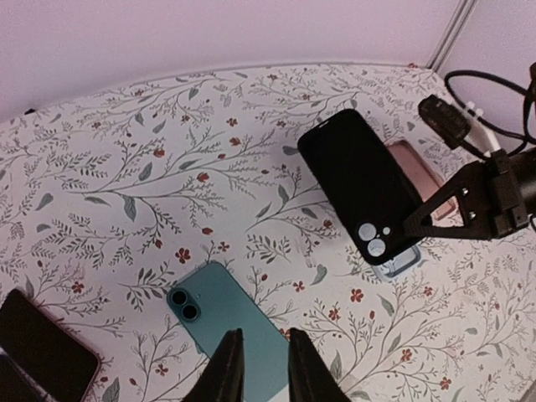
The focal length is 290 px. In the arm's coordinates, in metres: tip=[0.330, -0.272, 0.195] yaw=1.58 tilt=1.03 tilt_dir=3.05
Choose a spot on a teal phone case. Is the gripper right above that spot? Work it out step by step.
Teal phone case: at (226, 309)
Where the gripper would land: (234, 354)
Error right in the image: about -0.010 m
Error up in the image: about 0.044 m
Image right, in the arm's axes = (cos(yaw), sin(yaw)) = (cos(1.58), sin(1.58)) = (-0.009, 1.000)
Image up, in the arm's axes = (-sin(yaw), cos(yaw)) = (-1.000, -0.009)
Move = error right * image right + error up * image up = -0.010 * (-0.009, 1.000) + 0.044 * (-1.000, -0.009) = (-0.044, -0.010) m
Goal = tip + move = (0.330, -0.272) + (-0.044, -0.010) = (0.286, -0.282) m
Length of the move = sqrt((-0.044)^2 + (-0.010)^2) = 0.045 m
Lined up (within 0.02 m)? 0.045 >= 0.02, so no
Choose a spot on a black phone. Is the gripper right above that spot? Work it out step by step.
Black phone: at (371, 194)
Where the gripper would land: (234, 354)
Error right in the image: about 0.116 m
Error up in the image: about 0.136 m
Image right, in the arm's axes = (cos(yaw), sin(yaw)) = (cos(1.58), sin(1.58)) = (-0.009, 1.000)
Image up, in the arm's axes = (-sin(yaw), cos(yaw)) = (-1.000, -0.009)
Move = error right * image right + error up * image up = 0.116 * (-0.009, 1.000) + 0.136 * (-1.000, -0.009) = (-0.137, 0.115) m
Goal = tip + move = (0.330, -0.272) + (-0.137, 0.115) = (0.193, -0.157) m
Length of the move = sqrt((-0.137)^2 + 0.115^2) = 0.179 m
Lined up (within 0.02 m)? 0.179 >= 0.02, so no
